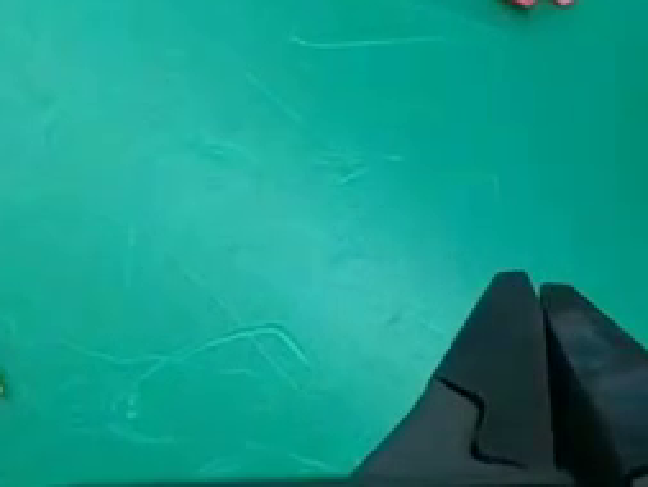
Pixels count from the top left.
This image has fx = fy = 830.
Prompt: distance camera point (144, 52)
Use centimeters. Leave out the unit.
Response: 32.0

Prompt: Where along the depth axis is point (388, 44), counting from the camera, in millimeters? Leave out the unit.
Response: 312

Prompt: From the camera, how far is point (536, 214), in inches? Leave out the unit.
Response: 11.3

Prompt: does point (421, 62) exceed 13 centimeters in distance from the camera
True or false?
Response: True

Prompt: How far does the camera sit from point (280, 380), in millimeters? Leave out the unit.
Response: 277

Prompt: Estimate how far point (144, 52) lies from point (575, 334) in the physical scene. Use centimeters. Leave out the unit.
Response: 26.4

